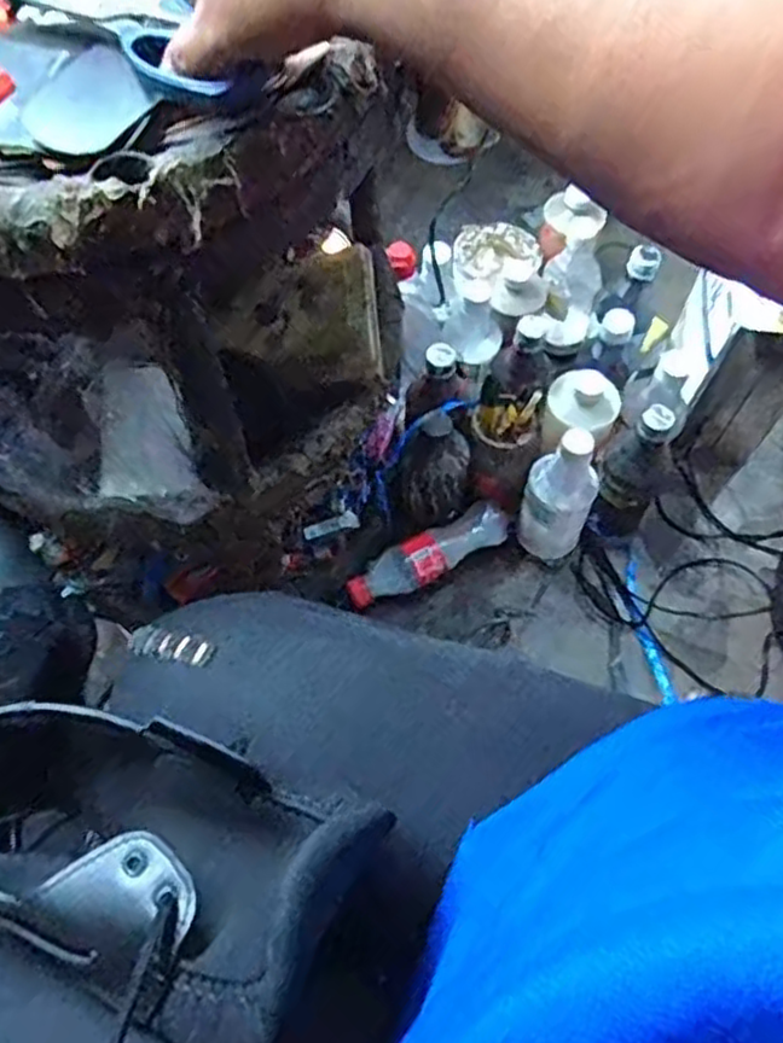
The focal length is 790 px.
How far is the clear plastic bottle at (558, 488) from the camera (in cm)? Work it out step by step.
Endpoints: (584, 429), (533, 558)
Actual size ≈ 14.2 cm
Size in pixels = sqrt((584 - 533)^2 + (558 - 429)^2) = 139 px
Distance = focal length * actual size / size in pixels = 790 * 14.2 / 139 = 80.7 cm
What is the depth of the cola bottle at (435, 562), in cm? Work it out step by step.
Endpoints: (349, 599), (508, 516)
Actual size ≈ 19.3 cm
Size in pixels = sqrt((508 - 349)^2 + (599 - 516)^2) = 179 px
Distance = focal length * actual size / size in pixels = 790 * 19.3 / 179 = 85.2 cm
